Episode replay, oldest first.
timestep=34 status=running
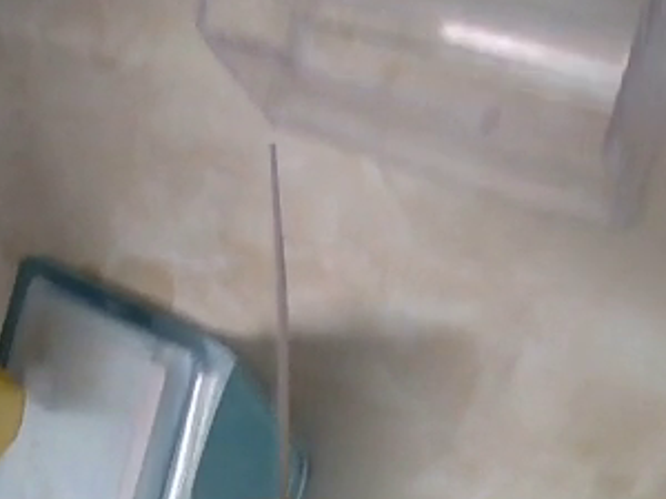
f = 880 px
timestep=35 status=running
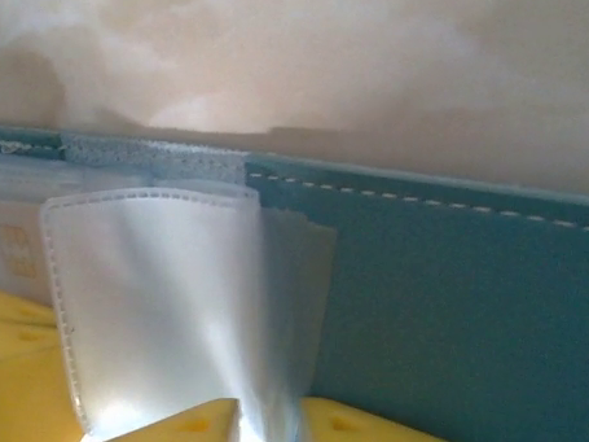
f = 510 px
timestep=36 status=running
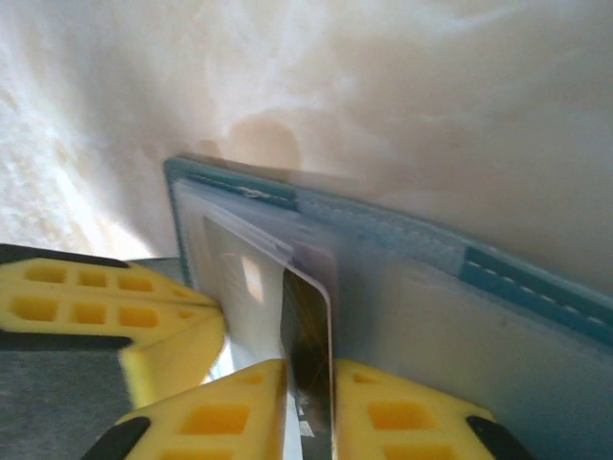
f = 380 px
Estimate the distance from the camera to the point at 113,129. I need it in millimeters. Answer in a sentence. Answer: The point at 113,129 appears at a camera distance of 145 millimetres.
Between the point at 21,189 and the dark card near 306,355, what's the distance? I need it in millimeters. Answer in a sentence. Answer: distance from the point at 21,189 to the dark card near 306,355 is roughly 294 millimetres
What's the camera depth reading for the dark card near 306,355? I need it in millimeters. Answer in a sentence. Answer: Along the camera's viewing axis, the dark card near 306,355 is 89 millimetres out.
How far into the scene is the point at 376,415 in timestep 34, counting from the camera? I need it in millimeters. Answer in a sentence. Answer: From the lens, the point at 376,415 in timestep 34 is about 240 millimetres away.
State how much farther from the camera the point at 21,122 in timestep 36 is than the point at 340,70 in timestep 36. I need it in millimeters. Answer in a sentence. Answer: With the point at 340,70 in timestep 36 set to zero depth, the point at 21,122 in timestep 36 sits at 144 millimetres.
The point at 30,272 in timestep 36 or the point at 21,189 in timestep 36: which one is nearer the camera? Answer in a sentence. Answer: Looking at the point at 30,272 in timestep 36 and the point at 21,189 in timestep 36, what sits nearer the lens is the point at 30,272 in timestep 36.
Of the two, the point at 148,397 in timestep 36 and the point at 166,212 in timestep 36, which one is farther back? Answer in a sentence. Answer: Checking the point at 148,397 in timestep 36 against the point at 166,212 in timestep 36, the farther from the camera turns out to be the point at 166,212 in timestep 36.
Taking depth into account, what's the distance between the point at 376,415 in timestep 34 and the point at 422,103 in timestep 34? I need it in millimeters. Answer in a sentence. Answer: The distance from the point at 376,415 in timestep 34 to the point at 422,103 in timestep 34 is 85 millimetres.
